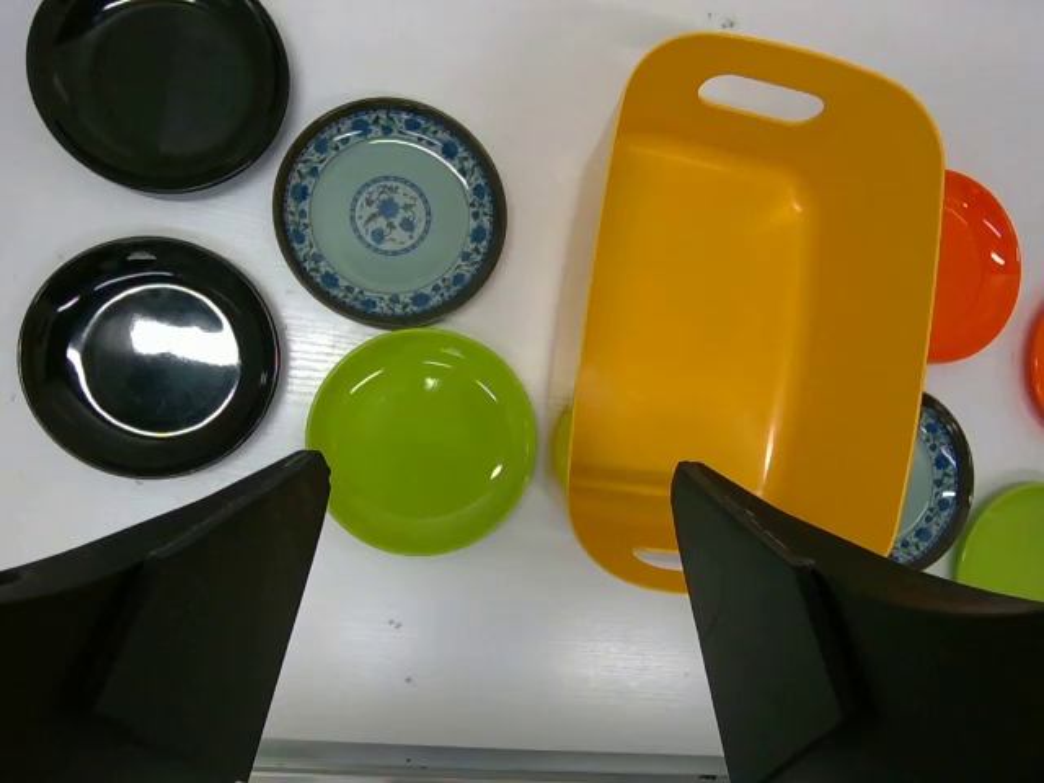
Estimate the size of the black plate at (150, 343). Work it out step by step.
True size ≈ 14.7 cm
Opposite edges: (148, 238), (148, 477)
Apparent size = 477 − 238 = 239 px
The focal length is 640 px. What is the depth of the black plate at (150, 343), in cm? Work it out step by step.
Depth = focal length × true size / apparent size = 640 × 14.7 / 239 = 39.4 cm
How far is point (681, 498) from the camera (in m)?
0.143
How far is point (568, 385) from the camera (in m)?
0.452
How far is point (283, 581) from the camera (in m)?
0.125
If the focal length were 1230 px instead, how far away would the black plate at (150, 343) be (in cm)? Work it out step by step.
Depth = focal length × true size / apparent size = 1230 × 14.7 / 239 = 75.7 cm
